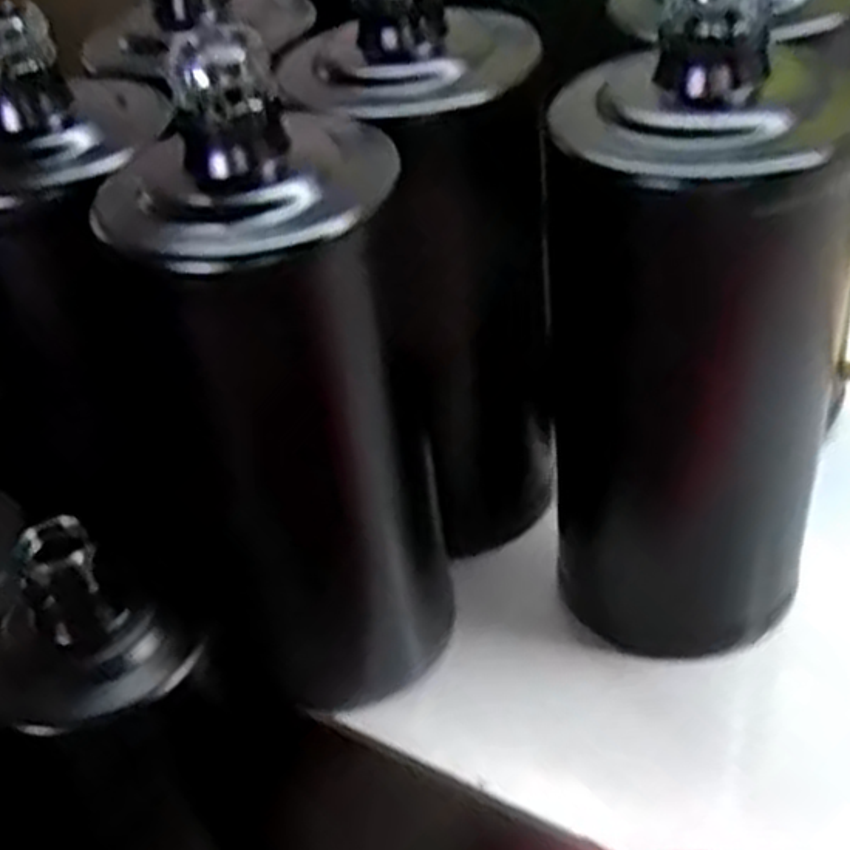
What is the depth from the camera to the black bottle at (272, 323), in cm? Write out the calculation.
Opposite edges: (228, 21), (316, 713)
True size across the view ≈ 20.5 cm
Apparent size = √((316 - 228)² + (713 - 21)²) = 698 px
Focal length ≈ 1110 px
Depth = focal length × true size / apparent size = 1110 × 20.5 / 698 = 32.6 cm
